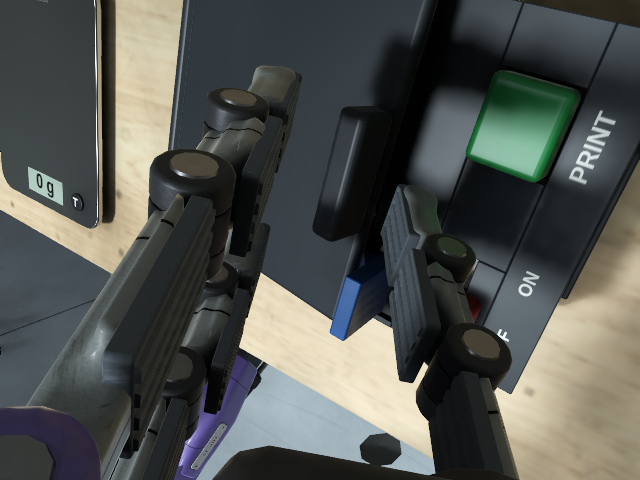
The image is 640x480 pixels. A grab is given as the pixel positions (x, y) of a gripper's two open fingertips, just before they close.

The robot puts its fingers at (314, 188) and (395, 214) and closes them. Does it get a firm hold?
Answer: Yes

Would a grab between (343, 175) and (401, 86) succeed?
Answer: No

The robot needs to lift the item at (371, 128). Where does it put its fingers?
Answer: [[326, 157], [398, 189]]

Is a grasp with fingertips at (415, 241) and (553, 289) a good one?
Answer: No

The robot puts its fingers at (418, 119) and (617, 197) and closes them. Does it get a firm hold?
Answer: No

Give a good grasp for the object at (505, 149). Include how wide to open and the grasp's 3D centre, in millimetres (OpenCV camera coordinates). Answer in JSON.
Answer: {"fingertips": [[455, 104], [598, 148]], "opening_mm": 51, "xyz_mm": [71, -40, 179]}

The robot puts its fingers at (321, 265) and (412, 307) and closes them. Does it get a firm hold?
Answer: Yes

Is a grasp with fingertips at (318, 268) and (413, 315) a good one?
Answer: Yes

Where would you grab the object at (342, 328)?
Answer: [[331, 284], [391, 318]]

